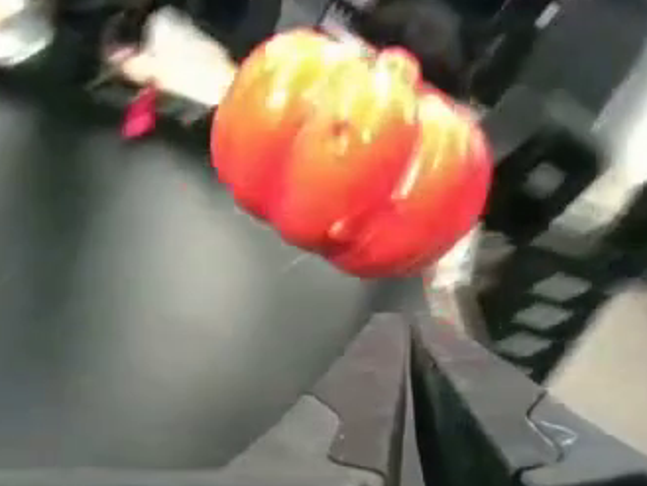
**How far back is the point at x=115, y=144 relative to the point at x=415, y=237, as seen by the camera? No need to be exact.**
35 centimetres

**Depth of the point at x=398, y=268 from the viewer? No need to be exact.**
19 centimetres

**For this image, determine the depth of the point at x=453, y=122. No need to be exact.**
18 centimetres

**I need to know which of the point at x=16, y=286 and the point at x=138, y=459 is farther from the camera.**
the point at x=16, y=286

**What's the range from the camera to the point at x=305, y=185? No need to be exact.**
18 centimetres

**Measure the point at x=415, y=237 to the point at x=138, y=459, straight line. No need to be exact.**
20 centimetres

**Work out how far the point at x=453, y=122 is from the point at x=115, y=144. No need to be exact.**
41 centimetres

